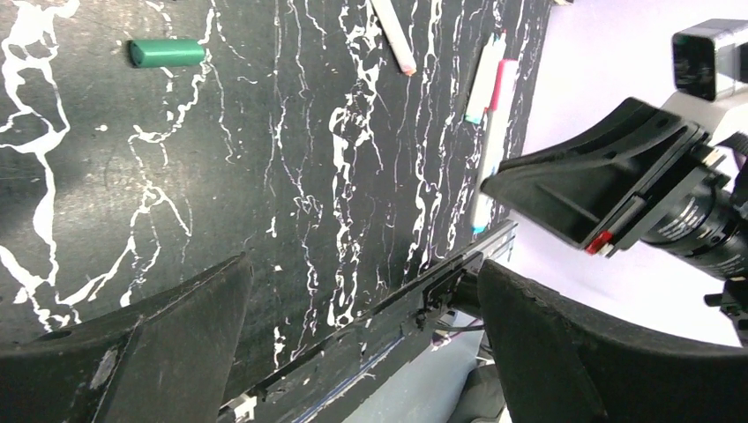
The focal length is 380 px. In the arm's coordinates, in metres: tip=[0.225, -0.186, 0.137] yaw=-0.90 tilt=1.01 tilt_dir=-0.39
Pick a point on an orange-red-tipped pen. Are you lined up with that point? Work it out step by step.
Orange-red-tipped pen: pixel (393, 37)
Where the gripper would land if lowered vertically: (187, 191)
Gap right in the image ≈ 0.195 m
Gap up in the image ≈ 0.078 m
Image right, in the arm's axes = (cos(yaw), sin(yaw)) = (cos(-0.90), sin(-0.90)) = (0.622, -0.783)
Image up, in the arm's axes = (-sin(yaw), cos(yaw)) = (0.783, 0.622)
Move = gap right · image right + gap up · image up = 0.195 · (0.622, -0.783) + 0.078 · (0.783, 0.622) = (0.182, -0.104) m
Target = tip + move = (0.225, -0.186) + (0.182, -0.104) = (0.407, -0.290) m
Distance to move = √(0.182² + (-0.104)²) = 0.210 m
Lined up (within 0.02 m)? 0.210 ≥ 0.02, so no
